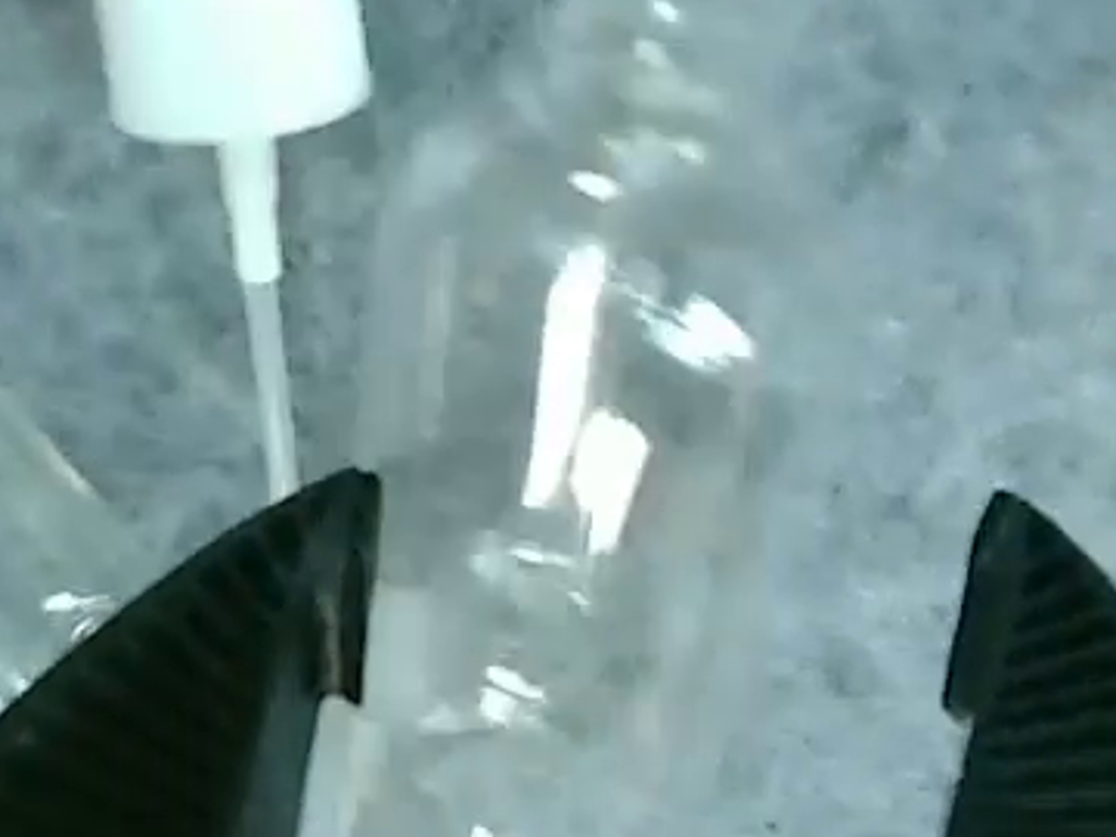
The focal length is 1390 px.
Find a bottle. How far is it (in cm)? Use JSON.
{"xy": [568, 333], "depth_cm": 14.4}
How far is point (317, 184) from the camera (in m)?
0.140
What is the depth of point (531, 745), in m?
0.174
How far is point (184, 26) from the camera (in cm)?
11.3
